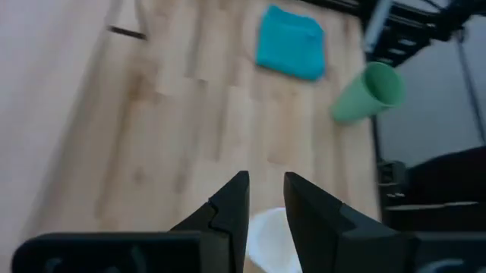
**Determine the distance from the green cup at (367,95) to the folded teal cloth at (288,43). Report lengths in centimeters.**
The Euclidean distance from the green cup at (367,95) to the folded teal cloth at (288,43) measures 21.1 cm.

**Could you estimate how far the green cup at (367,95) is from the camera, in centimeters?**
The green cup at (367,95) sits 46.5 cm from the camera.

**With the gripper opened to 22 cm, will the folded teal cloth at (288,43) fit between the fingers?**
yes

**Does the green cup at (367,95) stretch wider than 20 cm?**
no

